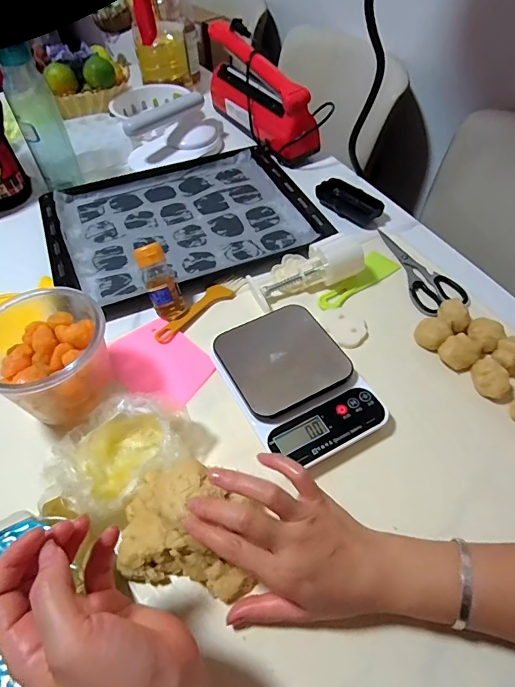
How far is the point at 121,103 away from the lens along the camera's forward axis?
89.3cm

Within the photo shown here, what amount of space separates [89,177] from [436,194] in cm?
64.4

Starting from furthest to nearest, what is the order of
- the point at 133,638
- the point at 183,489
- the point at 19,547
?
the point at 183,489 → the point at 19,547 → the point at 133,638

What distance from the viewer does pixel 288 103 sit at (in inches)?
27.51

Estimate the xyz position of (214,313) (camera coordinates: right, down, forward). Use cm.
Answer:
(-5.5, -3.9, 55.2)

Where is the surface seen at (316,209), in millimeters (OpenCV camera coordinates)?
(91, -206, 658)

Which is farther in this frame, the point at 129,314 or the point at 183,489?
the point at 129,314

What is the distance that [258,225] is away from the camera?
0.67 meters

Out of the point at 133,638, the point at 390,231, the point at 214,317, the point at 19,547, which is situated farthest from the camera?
the point at 390,231

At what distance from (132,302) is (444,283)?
0.41 m

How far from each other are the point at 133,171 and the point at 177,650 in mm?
732

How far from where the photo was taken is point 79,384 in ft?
1.34

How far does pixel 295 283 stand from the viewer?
0.57m

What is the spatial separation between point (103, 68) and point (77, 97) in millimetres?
78

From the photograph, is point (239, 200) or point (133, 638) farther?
point (239, 200)

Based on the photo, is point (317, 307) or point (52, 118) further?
point (52, 118)

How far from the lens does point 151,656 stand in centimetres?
22.1

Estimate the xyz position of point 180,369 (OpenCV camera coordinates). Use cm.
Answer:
(-9.1, 3.0, 50.3)

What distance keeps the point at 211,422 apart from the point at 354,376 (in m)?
0.16

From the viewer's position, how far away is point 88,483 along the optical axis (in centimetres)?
37.0

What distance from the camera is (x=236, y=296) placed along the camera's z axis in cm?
56.7

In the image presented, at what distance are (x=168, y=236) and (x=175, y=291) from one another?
16.2 centimetres

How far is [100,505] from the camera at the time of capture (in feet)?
1.24
